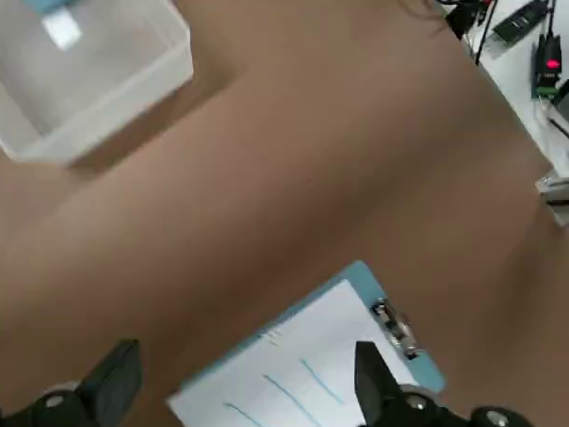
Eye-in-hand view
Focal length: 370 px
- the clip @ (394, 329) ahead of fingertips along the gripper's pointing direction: 347 millimeters.
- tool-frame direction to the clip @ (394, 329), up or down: Down.
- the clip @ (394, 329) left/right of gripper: Right.
